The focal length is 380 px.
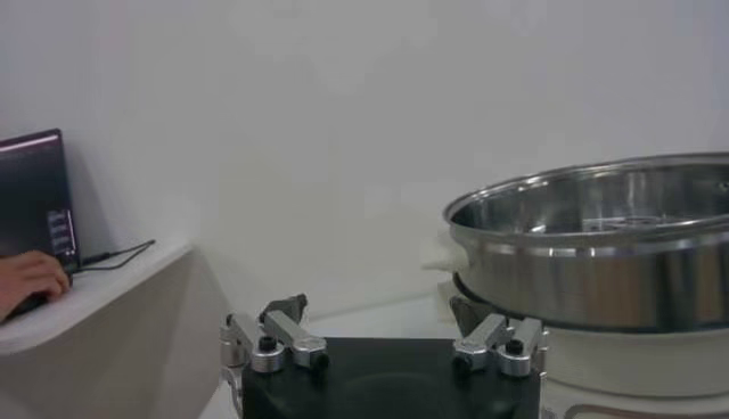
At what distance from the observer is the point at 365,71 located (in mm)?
657

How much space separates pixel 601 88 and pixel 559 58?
0.089 m

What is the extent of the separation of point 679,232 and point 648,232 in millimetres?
16

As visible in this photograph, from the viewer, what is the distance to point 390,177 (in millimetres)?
687

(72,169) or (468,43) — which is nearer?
(468,43)

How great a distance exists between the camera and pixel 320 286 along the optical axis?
2.388 ft

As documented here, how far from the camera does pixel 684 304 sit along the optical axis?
24.1 centimetres

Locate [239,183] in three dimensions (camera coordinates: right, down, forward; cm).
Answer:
(-23.6, -5.0, 69.7)

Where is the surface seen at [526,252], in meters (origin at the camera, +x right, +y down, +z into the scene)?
(0.122, 0.031, 0.284)

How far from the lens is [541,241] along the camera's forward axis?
275mm

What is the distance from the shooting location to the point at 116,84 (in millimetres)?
676

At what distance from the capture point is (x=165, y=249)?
66.3 cm

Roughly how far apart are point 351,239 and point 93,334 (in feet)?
1.847

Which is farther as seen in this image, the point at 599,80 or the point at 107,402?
the point at 107,402

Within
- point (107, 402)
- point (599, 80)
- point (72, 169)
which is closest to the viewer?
point (599, 80)

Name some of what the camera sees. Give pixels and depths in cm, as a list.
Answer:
- steamer (592, 246): 25.6 cm

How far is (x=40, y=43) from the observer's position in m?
0.669

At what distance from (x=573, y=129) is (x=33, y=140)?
38.29 inches
